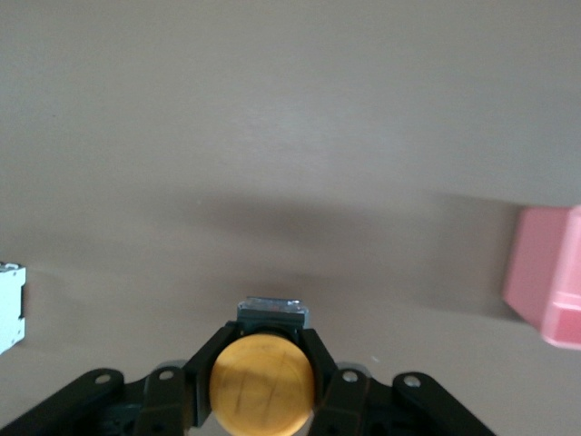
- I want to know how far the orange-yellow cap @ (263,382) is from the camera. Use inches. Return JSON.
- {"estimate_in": 4.8}
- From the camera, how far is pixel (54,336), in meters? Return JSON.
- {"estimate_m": 0.345}
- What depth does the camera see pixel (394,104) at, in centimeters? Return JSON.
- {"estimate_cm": 31.2}
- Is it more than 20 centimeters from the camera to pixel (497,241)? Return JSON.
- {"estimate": true}
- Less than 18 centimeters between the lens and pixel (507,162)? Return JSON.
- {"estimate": false}
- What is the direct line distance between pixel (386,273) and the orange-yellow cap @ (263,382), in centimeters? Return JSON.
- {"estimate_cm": 23.2}
